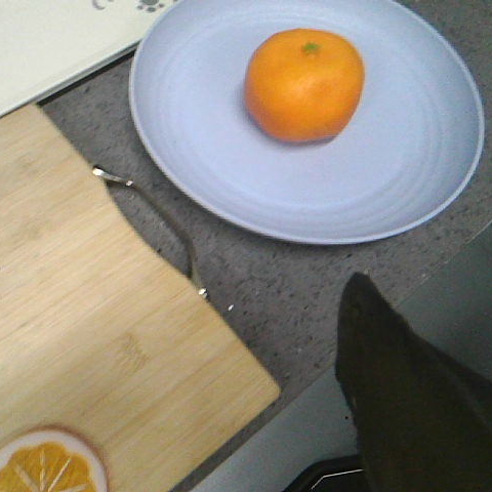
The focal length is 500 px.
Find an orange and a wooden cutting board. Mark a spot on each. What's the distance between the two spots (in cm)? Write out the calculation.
Orange: pixel (304, 76), depth: about 29.5 cm
Wooden cutting board: pixel (111, 351), depth: about 26.1 cm
Difference in the image plane: about 18.7 cm
Depth difference = 29.5 - 26.1 = 3.4 cm
Distance = sqrt(difference in the image plane^2 + depth difference^2) = sqrt(18.7^2 + 3.4^2) = 19.0 cm
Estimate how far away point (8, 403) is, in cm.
24.8
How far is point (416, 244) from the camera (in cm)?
31.2
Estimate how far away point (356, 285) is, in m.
0.103
